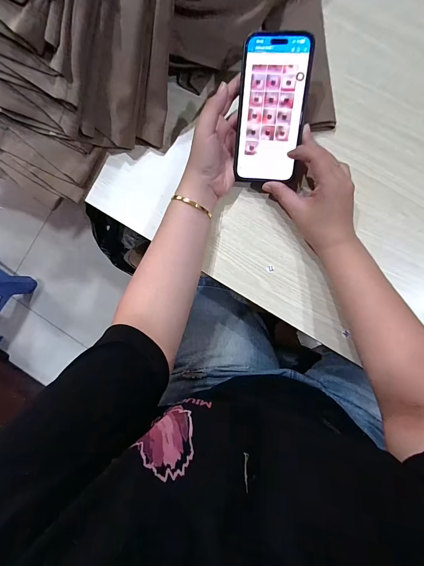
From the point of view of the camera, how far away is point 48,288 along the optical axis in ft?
3.999

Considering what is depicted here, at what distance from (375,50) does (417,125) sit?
0.377 feet

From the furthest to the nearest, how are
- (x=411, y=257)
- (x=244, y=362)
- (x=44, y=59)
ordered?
1. (x=244, y=362)
2. (x=411, y=257)
3. (x=44, y=59)

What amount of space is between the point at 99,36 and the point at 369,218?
396 mm

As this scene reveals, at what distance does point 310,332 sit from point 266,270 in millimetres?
105

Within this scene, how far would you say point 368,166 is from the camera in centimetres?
40.1

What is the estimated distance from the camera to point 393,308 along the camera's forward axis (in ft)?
1.046

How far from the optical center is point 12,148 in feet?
1.389

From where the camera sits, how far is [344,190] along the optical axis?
13.12 inches

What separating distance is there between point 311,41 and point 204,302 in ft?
1.280

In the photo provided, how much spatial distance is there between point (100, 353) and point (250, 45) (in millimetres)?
393

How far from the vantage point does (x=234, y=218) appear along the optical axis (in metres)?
0.413

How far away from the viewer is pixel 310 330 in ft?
1.311

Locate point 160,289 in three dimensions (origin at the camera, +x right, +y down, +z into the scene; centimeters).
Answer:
(-6.2, 0.7, 34.5)

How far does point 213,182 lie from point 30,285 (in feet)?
4.078

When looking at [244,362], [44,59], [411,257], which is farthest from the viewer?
[244,362]

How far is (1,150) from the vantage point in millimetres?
432

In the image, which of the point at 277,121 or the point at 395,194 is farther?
the point at 395,194

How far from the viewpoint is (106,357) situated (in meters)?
0.318

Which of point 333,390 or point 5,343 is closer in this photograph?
point 333,390

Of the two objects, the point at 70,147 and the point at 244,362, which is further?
the point at 244,362

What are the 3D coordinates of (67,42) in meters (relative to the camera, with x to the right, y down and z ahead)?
(-0.156, -0.259, 0.312)

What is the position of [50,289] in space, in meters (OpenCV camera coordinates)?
(-0.677, 0.026, 1.211)
